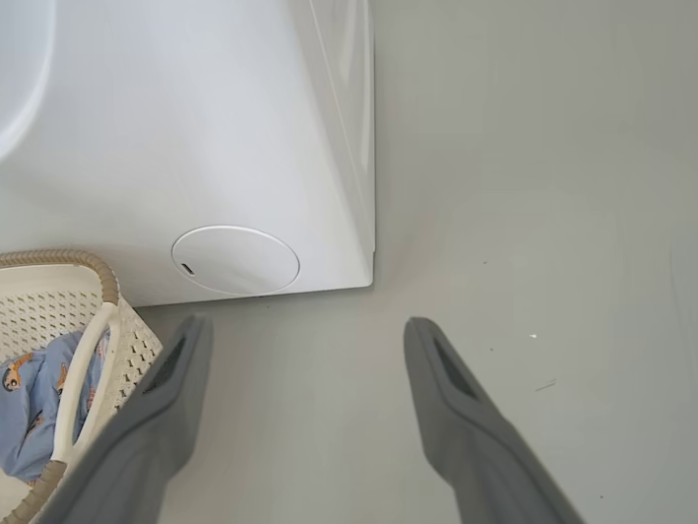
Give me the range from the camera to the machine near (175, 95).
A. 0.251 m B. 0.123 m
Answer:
A. 0.251 m
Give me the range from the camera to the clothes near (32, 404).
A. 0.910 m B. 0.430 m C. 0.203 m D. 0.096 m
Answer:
B. 0.430 m
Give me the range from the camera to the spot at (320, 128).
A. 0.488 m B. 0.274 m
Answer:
B. 0.274 m
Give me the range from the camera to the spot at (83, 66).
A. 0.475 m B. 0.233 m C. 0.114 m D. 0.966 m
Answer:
B. 0.233 m
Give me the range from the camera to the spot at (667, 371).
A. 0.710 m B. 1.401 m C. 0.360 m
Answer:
C. 0.360 m
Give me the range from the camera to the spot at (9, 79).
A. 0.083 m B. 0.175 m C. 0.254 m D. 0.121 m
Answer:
C. 0.254 m
